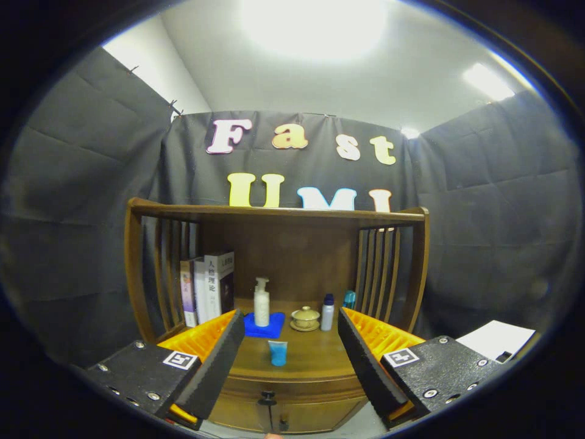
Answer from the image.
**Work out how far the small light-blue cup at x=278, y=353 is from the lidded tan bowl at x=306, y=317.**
18.5 cm

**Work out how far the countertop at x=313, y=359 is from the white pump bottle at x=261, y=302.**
23.5 cm

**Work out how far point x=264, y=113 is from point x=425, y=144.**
120.9 cm

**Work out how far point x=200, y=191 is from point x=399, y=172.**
132.6 cm

